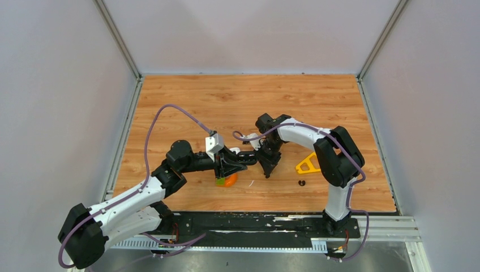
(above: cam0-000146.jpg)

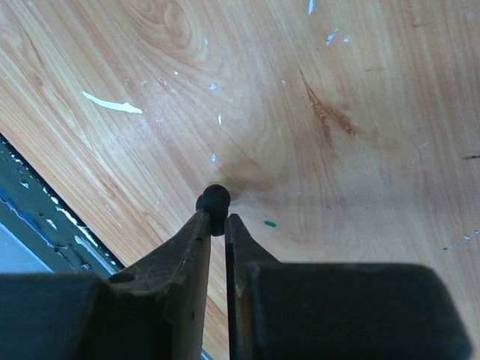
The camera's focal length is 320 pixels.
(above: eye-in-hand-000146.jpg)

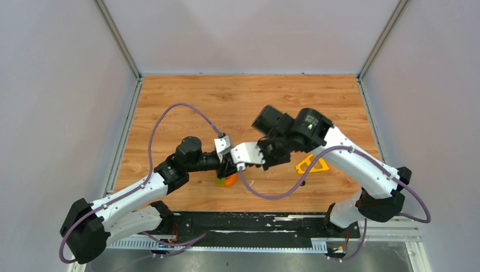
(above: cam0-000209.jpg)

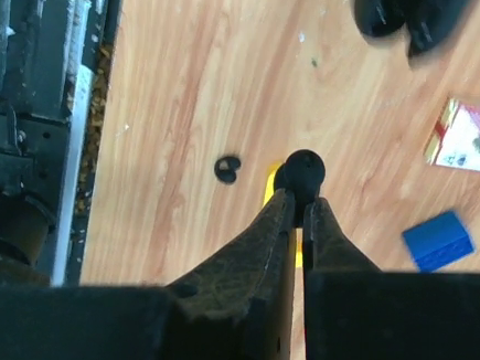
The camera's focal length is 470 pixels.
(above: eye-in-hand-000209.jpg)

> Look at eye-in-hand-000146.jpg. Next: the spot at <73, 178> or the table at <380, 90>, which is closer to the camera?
the table at <380, 90>
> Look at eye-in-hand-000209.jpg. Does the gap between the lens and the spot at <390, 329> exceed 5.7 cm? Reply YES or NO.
NO
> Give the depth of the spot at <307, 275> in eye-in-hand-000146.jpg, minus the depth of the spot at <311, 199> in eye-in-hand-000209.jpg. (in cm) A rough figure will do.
-10 cm
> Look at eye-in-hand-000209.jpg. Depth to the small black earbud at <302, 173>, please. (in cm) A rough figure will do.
15 cm
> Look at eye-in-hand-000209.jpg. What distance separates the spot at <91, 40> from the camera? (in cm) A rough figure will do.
37 cm
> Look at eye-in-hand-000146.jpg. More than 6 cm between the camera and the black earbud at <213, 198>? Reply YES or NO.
YES
